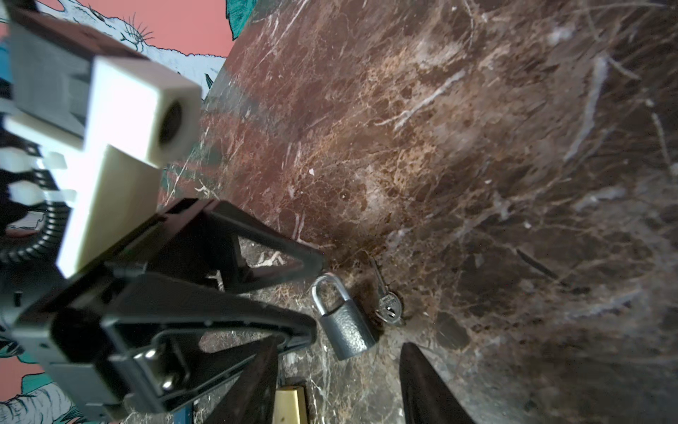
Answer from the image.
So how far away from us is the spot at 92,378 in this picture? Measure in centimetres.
Roughly 9.1 centimetres.
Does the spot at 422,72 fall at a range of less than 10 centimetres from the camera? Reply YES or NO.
NO.
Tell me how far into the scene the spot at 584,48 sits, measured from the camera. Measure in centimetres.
Roughly 10.3 centimetres.
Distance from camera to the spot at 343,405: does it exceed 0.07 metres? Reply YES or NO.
YES.
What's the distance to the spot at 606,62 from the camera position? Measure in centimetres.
Roughly 9.7 centimetres.
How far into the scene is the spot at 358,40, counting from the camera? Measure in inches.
Roughly 7.8 inches.
